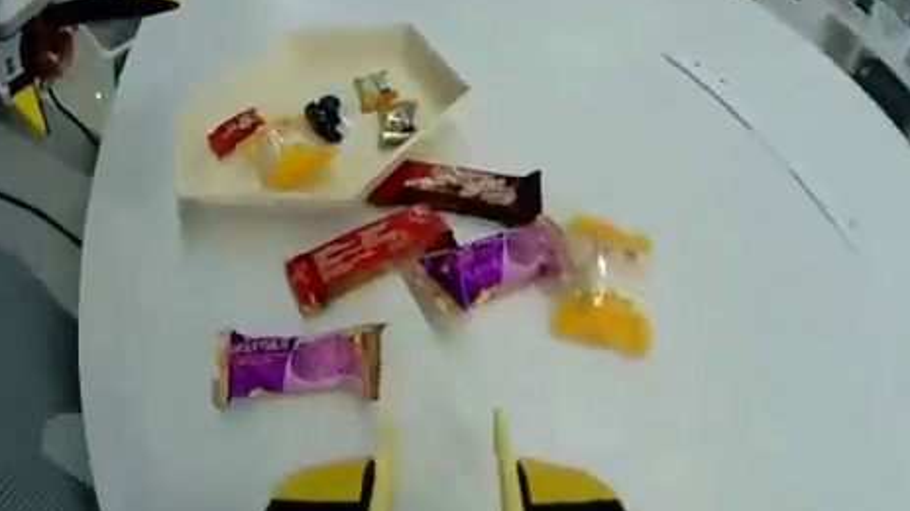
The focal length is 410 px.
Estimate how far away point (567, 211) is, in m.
0.239
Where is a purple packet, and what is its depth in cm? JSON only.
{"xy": [299, 364], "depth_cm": 17.3}
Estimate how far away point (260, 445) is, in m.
0.171
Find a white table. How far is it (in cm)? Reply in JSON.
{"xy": [771, 291], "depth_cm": 21.1}
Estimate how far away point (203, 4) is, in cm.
45.5
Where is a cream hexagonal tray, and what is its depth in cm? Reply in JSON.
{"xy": [323, 114], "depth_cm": 26.0}
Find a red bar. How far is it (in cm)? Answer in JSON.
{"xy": [366, 260], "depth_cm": 20.6}
